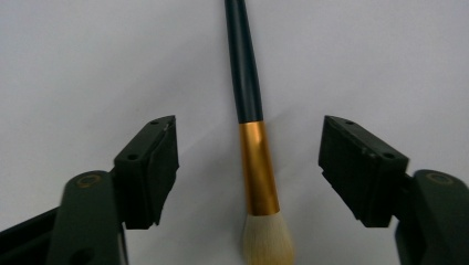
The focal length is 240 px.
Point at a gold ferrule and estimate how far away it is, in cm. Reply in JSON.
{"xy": [259, 180], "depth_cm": 11.7}
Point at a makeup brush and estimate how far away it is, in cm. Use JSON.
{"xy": [269, 251], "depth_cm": 11.7}
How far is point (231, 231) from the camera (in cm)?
12.9
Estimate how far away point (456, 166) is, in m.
0.124
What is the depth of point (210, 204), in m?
0.128
